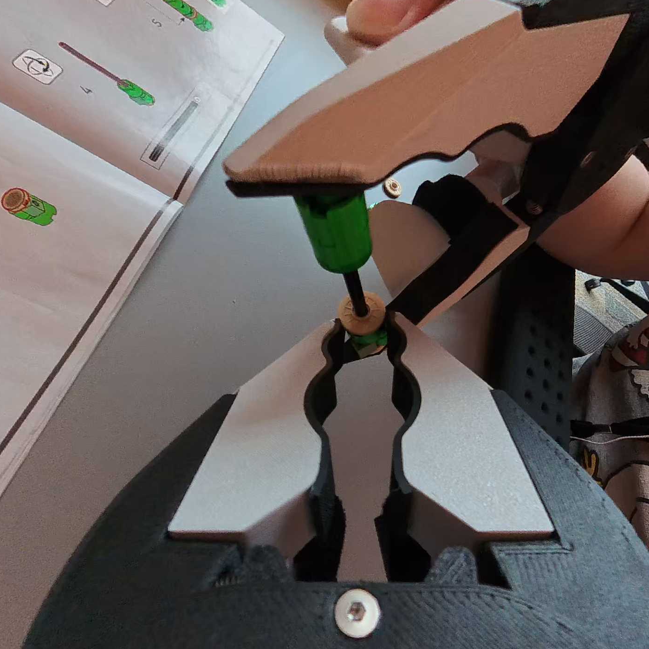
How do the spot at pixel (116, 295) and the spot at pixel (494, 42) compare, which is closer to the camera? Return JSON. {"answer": "spot at pixel (494, 42)"}
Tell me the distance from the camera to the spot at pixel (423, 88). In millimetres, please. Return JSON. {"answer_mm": 73}
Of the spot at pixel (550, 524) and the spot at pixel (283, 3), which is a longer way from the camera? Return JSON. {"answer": "spot at pixel (283, 3)"}
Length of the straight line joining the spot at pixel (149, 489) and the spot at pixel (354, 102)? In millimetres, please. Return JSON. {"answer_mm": 82}
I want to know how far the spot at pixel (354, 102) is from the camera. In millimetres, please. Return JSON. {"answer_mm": 72}
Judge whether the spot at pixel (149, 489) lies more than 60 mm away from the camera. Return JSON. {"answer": true}
